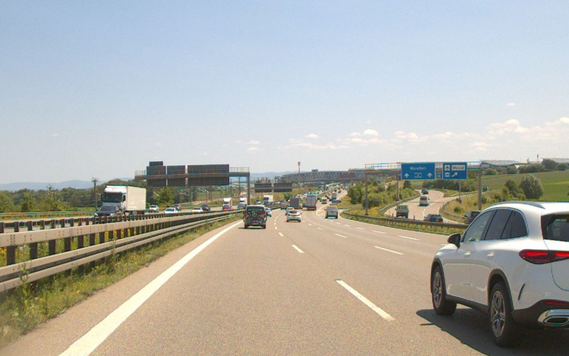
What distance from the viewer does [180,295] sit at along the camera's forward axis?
46.9ft

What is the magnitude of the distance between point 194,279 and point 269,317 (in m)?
6.19

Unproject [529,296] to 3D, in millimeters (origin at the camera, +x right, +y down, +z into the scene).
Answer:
(2624, 1209, 8582)

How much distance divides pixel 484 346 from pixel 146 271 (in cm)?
1176

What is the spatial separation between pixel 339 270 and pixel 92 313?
1007 centimetres

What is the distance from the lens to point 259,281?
1746 centimetres

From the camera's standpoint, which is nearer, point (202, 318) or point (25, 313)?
point (25, 313)

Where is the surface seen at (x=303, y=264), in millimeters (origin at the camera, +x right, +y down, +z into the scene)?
(542, 2409, 23073)

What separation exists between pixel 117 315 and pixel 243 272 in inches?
338

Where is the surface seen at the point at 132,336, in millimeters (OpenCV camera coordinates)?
(-1842, 1829, 9533)

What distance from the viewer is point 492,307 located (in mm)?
9828

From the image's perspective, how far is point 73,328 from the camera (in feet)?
33.3

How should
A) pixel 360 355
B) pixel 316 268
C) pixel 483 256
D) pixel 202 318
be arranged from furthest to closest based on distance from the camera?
pixel 316 268 → pixel 202 318 → pixel 483 256 → pixel 360 355

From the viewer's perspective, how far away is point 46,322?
34.7ft

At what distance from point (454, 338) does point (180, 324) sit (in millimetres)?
3577

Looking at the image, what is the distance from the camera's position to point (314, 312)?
12.2 metres

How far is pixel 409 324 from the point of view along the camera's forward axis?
11.0 m

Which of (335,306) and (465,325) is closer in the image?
(465,325)

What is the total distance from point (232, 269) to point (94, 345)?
12.1m

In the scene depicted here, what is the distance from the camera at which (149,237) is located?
26637 millimetres

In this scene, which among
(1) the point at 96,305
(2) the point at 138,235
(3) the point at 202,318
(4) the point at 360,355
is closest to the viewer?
(4) the point at 360,355

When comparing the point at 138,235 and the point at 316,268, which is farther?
the point at 138,235

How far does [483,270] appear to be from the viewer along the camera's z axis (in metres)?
10.1
